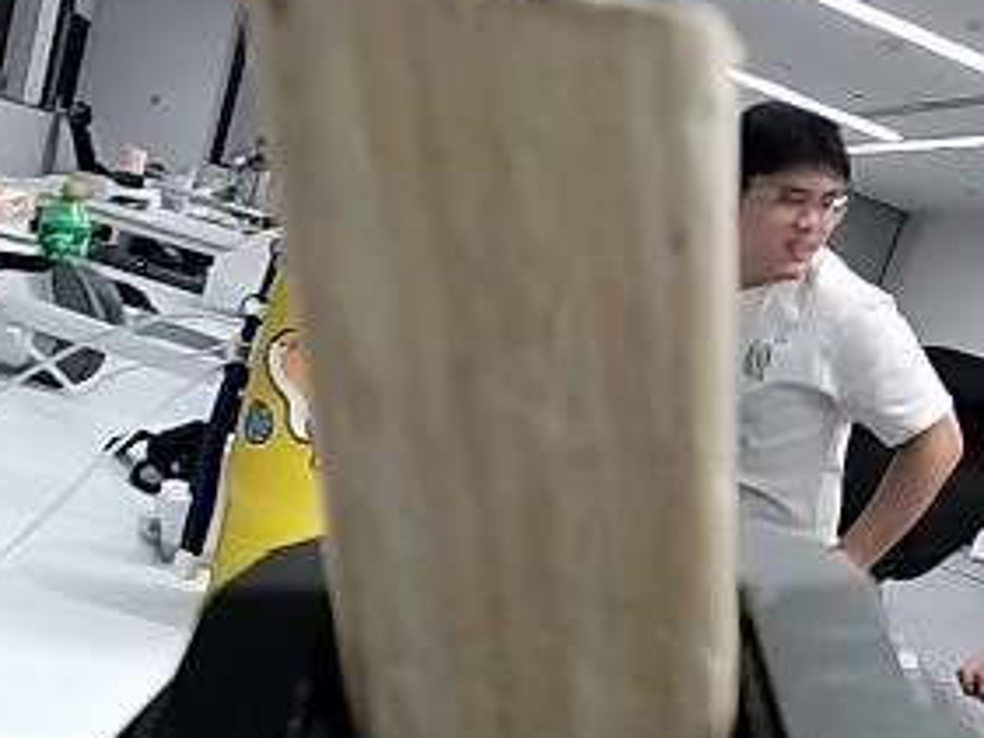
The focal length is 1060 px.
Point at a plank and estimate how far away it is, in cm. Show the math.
Position in the image: (506, 187)
Edges: (334, 599), (733, 599)
Apparent size = 733 - 334 = 399 px
Real size: about 2.4 cm
Depth = focal length * real size / apparent size = 1060 * 2.4 / 399 = 6.4 cm
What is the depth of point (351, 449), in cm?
6.2
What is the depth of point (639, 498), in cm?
6.2
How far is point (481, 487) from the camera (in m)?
0.062
